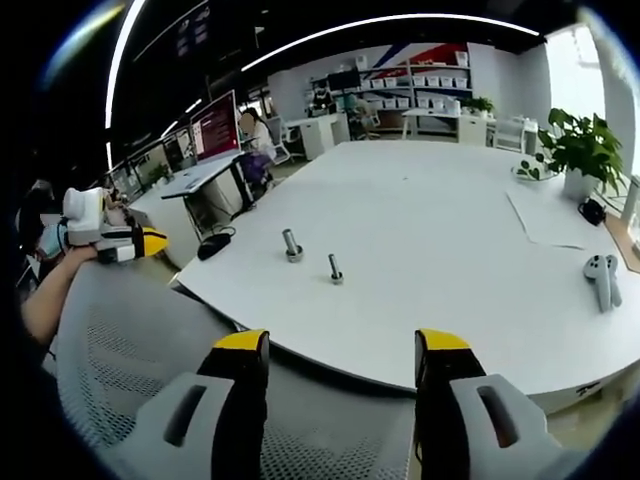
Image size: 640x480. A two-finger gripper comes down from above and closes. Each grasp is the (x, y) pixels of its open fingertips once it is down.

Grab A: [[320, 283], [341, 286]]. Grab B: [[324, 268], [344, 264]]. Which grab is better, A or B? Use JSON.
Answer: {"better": "B", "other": "misses"}

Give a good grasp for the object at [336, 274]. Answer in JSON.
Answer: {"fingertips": [[325, 273], [346, 270]]}

